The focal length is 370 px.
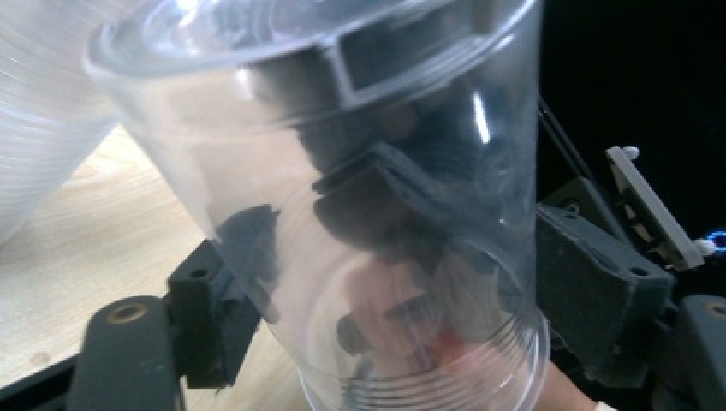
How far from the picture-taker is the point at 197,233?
272 mm

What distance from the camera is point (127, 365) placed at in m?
0.055

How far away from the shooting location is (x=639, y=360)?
0.074 meters

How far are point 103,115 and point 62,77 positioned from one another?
0.023 metres

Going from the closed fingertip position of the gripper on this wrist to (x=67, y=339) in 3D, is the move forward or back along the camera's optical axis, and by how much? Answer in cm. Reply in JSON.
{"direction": "forward", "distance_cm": 5.6}

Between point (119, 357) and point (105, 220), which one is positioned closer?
point (119, 357)

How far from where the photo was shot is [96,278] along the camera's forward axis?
19.5 cm

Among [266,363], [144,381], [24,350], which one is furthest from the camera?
[266,363]

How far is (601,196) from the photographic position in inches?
6.22

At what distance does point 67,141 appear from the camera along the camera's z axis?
12.9 cm

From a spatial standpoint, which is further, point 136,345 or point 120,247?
point 120,247

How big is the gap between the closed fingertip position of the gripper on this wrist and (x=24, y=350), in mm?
166

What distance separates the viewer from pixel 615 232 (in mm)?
149

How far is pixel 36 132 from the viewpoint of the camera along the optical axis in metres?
0.119

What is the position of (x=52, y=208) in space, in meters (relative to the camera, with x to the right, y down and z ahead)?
(-0.166, 0.001, 0.196)

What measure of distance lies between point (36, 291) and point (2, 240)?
2.7cm

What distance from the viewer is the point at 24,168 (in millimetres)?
129

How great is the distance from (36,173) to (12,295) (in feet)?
0.223

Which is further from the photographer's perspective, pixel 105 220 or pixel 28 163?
pixel 105 220

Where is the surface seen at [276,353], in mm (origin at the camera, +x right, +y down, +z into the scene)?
(-64, 109, 273)

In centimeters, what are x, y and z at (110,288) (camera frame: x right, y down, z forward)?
(-13.6, 4.4, 19.8)

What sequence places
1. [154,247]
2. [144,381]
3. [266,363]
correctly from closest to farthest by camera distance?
[144,381] → [154,247] → [266,363]

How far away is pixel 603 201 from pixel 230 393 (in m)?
0.225

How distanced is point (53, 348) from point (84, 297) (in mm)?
28

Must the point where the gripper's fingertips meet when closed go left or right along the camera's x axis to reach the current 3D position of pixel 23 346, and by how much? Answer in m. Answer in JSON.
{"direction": "left", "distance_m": 0.153}

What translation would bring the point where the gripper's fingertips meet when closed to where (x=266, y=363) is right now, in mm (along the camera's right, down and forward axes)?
(-77, 103, 145)

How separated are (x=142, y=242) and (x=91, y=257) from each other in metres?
0.033
